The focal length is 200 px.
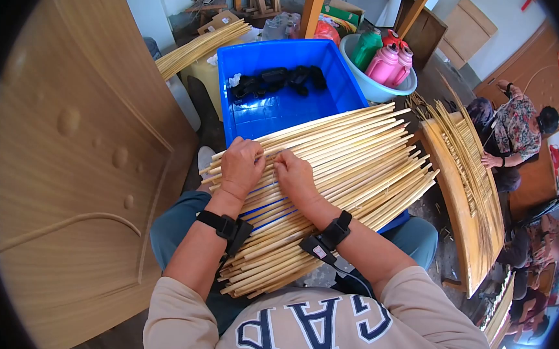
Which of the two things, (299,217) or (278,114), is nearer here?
(299,217)

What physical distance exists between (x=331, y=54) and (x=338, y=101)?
184 millimetres

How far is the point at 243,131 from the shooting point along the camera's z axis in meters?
0.614

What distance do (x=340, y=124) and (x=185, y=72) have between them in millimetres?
654

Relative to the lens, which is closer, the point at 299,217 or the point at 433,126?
the point at 299,217

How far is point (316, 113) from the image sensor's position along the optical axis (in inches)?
26.60

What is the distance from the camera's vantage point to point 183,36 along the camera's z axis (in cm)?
98.1

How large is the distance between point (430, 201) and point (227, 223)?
1.058 metres

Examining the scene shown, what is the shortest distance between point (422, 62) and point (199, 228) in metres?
1.827

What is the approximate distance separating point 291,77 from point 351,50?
53.6cm

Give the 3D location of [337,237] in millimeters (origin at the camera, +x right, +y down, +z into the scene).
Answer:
(96, 104, 310)

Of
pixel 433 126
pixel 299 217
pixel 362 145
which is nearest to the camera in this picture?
pixel 299 217

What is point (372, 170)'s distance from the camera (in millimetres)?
435

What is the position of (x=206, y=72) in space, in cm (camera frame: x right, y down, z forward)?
(-27.3, -37.8, 62.9)

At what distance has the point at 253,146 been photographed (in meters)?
0.351

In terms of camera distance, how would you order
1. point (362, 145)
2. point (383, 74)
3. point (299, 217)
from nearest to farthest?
point (299, 217) → point (362, 145) → point (383, 74)

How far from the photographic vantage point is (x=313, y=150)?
0.431 m

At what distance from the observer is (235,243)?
1.114 feet

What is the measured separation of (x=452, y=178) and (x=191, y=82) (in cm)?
134.4

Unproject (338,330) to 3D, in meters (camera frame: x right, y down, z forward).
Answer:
(0.072, 0.198, 0.186)

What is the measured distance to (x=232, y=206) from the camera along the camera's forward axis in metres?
0.323

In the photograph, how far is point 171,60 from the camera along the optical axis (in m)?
0.518

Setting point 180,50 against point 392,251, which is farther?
point 180,50
